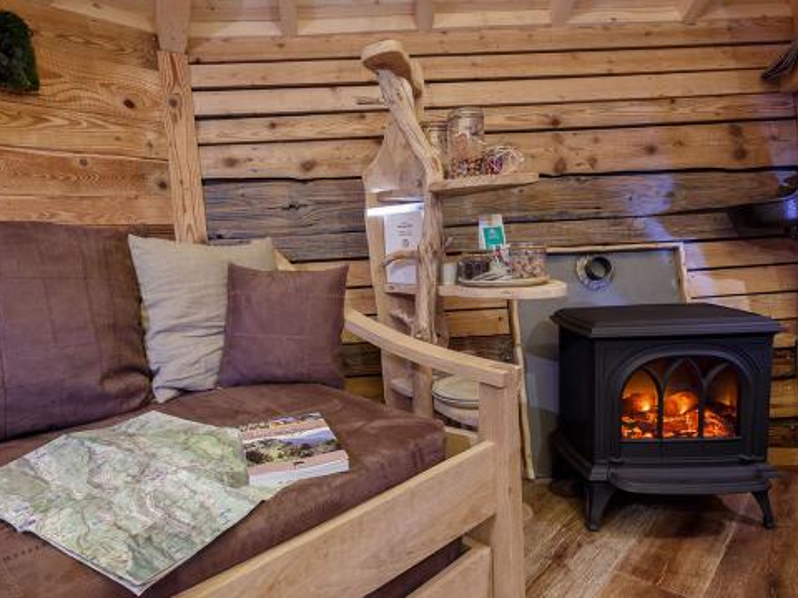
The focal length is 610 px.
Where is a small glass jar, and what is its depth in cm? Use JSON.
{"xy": [466, 142], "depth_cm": 165.3}
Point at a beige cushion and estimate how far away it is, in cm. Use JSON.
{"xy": [188, 308], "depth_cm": 160.4}
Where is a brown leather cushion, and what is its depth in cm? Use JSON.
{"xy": [9, 328], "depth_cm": 130.8}
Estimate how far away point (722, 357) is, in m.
1.694
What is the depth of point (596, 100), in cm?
218.9
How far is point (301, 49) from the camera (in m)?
2.137
